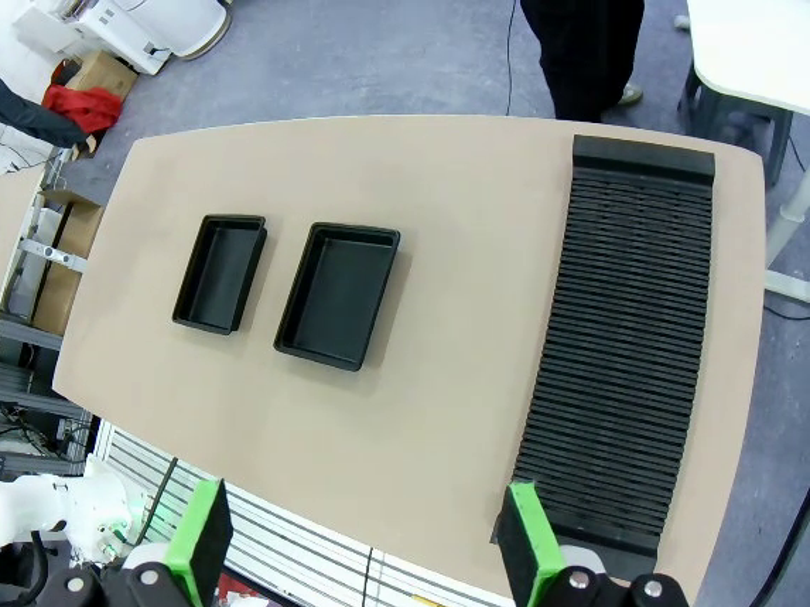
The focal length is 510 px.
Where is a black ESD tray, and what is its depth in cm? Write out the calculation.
Location: (224, 261)
Edge pixels: (203, 329), (237, 215)
Span in the image = √((237 - 203)² + (329 - 215)²) = 119 px
Actual span ≈ 19.2 cm
Distance from the camera = focal length × actual span / span in the image = 510 × 19.2 / 119 = 82.3 cm
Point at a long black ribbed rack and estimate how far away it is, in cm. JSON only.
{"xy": [619, 364], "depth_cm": 49.3}
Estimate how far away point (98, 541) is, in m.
0.914
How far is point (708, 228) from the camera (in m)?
0.466
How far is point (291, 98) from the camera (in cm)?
203.3
